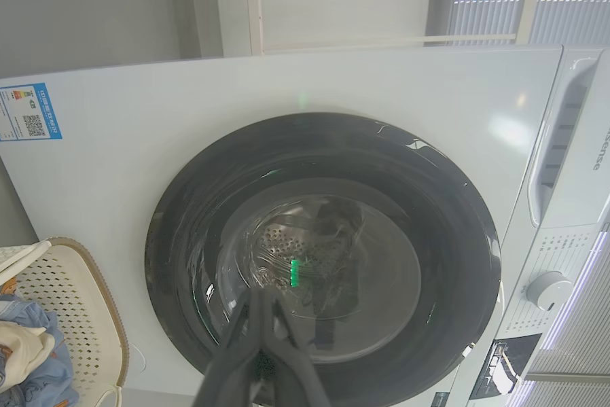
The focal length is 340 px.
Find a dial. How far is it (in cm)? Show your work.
Pixel: (545, 290)
Opposite edges: (536, 305), (562, 274)
Size in the image = √((562 - 536)² + (305 - 274)²) = 40 px
True size ≈ 5.1 cm
Distance = focal length · true size / size in the image = 340 · 5.1 / 40 = 43.3 cm
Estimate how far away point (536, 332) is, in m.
0.488
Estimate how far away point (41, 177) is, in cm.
46.6
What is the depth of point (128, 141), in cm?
42.0
